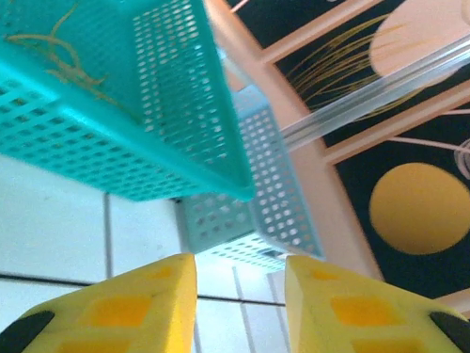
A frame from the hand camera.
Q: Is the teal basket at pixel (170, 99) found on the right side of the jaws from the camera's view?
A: no
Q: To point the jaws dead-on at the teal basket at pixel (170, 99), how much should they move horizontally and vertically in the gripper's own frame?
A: 70mm left and 65mm down
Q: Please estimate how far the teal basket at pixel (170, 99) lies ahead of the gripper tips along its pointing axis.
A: 298mm
